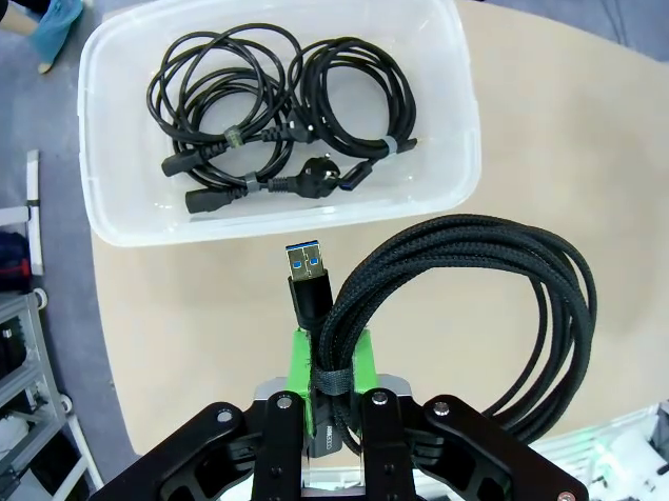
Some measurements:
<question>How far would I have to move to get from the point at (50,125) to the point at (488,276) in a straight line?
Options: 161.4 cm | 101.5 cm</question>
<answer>161.4 cm</answer>
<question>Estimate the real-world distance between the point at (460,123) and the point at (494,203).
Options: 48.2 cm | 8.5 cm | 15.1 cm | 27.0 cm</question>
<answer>15.1 cm</answer>
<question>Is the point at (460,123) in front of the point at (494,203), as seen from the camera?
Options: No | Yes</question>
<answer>Yes</answer>
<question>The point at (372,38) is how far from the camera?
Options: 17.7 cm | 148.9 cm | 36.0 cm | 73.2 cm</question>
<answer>36.0 cm</answer>
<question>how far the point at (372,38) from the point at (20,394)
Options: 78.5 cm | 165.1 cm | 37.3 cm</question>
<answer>165.1 cm</answer>
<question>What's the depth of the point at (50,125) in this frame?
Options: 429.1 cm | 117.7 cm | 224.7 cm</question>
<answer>117.7 cm</answer>
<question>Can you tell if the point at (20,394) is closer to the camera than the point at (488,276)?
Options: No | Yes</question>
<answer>No</answer>
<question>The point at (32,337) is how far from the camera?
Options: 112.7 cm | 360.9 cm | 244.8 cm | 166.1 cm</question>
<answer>112.7 cm</answer>
